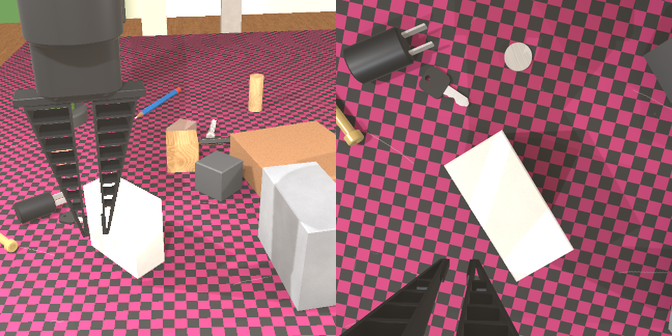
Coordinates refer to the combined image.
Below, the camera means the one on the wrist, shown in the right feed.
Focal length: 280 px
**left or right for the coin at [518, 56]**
right

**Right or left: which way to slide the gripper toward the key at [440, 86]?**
left

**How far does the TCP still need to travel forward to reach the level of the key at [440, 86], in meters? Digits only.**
0.054

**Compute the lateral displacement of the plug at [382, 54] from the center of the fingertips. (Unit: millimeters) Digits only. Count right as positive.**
-54

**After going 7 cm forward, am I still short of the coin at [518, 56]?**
no

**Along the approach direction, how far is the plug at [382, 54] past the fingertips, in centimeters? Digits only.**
3.5

